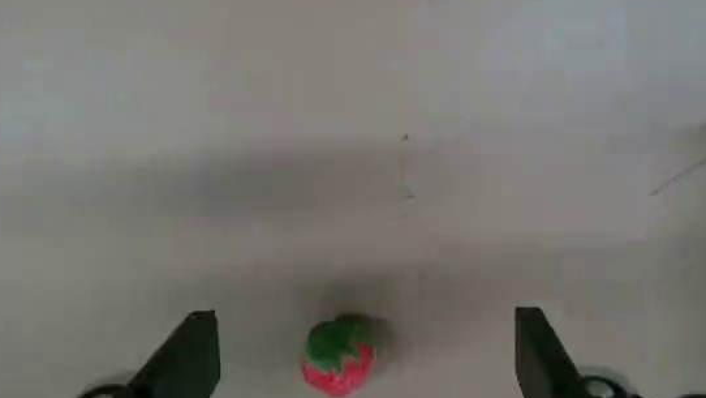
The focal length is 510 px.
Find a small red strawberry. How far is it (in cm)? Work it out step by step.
Pixel: (338, 360)
Edges: (304, 356), (374, 356)
Size in pixels = 374 - 304 = 70 px
True size ≈ 3.3 cm
Distance = focal length · true size / size in pixels = 510 · 3.3 / 70 = 24.0 cm
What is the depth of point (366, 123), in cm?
24.2
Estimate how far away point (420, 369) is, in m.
0.247
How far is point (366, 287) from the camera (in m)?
0.246
